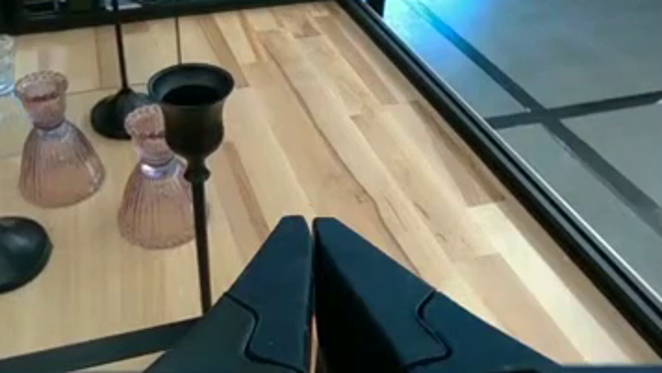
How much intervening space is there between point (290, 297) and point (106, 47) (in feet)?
2.40

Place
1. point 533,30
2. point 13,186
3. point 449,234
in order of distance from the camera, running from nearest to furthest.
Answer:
point 13,186
point 449,234
point 533,30

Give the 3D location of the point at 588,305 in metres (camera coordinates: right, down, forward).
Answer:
(0.191, 0.088, 0.487)

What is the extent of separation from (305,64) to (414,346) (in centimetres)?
70.0

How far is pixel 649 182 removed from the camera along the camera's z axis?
7.288 feet

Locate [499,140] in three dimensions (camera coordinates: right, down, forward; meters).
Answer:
(0.165, -0.047, 0.626)

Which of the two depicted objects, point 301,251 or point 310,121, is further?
point 310,121

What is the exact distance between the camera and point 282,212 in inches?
21.04

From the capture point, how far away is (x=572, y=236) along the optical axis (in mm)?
526

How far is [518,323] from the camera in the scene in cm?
46.7

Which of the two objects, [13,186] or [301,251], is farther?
[13,186]

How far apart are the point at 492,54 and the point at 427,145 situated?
2.36 metres

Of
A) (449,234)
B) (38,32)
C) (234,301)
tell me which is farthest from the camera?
(38,32)

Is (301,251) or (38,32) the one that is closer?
(301,251)

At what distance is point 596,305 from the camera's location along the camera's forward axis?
19.19 inches

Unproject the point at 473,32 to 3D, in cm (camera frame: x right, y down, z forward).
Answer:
(67.8, -74.4, 299.0)

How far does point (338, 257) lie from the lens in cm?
9.1

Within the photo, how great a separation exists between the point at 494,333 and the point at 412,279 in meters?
0.01

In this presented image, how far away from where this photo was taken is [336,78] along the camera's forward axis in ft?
2.37

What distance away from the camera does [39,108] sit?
1.382ft

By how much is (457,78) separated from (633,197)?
845mm

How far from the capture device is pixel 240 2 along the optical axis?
0.85 metres

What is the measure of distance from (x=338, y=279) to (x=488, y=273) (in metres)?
0.44
